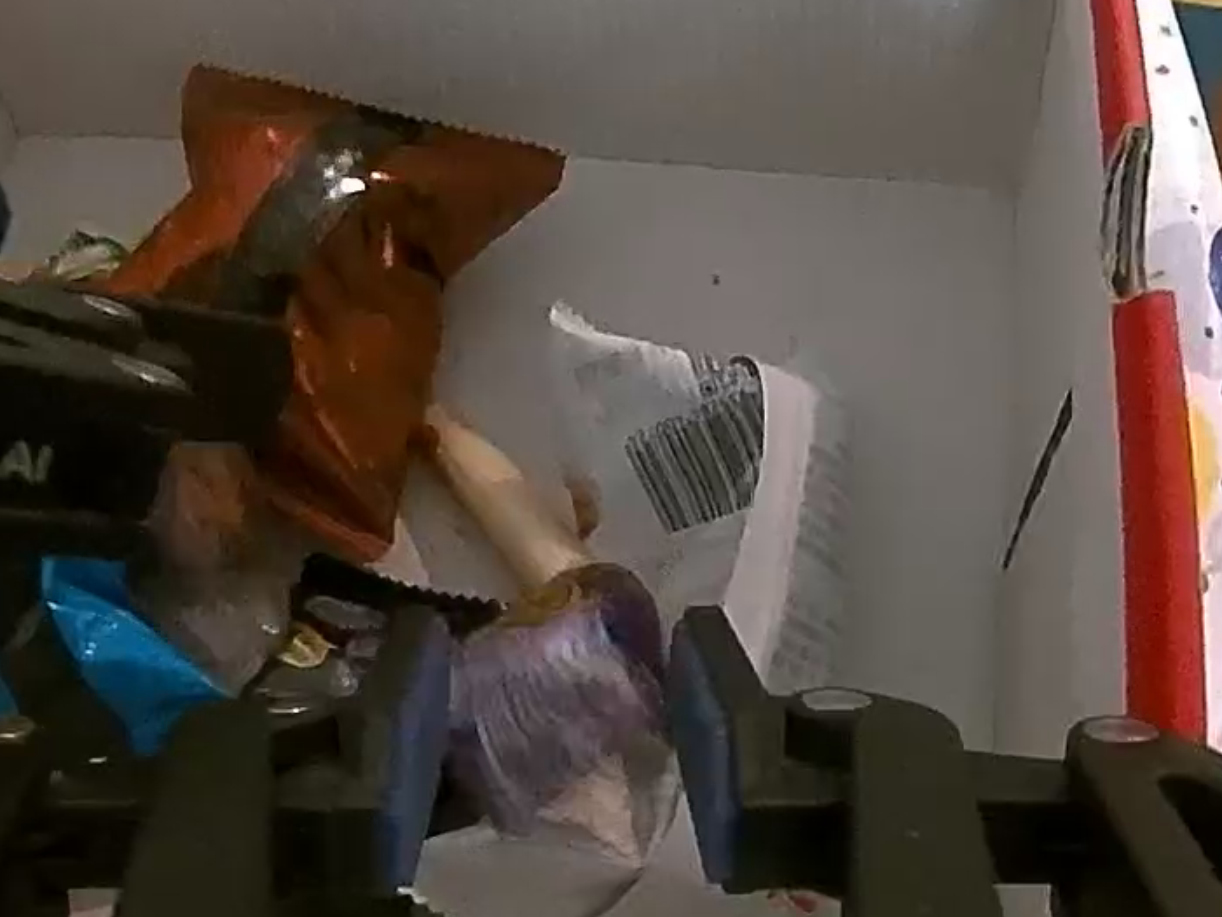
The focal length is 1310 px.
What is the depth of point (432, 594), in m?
0.233
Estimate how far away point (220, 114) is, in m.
0.267
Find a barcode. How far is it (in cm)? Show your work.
Location: (693, 460)
Edge pixels: (639, 482), (761, 421)
Size in pixels = sqrt((761 - 639)^2 + (482 - 421)^2) = 136 px
Physical size ≈ 2.4 cm
Distance from the camera = focal length * physical size / size in pixels = 1310 * 2.4 / 136 = 23.1 cm
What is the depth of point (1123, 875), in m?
0.070
